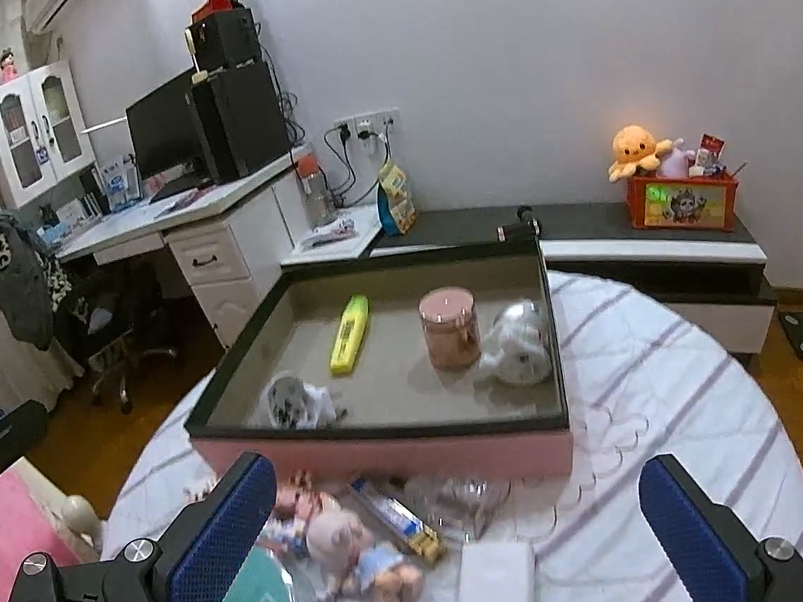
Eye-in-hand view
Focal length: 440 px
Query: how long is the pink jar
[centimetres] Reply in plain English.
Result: Maybe 6.9 centimetres.
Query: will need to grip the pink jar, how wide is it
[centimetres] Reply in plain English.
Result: About 4.3 centimetres, judging by the image.
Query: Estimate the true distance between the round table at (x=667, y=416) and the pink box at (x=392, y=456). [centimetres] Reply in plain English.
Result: 19.2 centimetres
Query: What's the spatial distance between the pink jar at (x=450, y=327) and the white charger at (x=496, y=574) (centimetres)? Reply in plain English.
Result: Around 18.7 centimetres.
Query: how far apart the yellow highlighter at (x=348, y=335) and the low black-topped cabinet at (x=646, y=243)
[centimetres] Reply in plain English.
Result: Close to 94.3 centimetres.
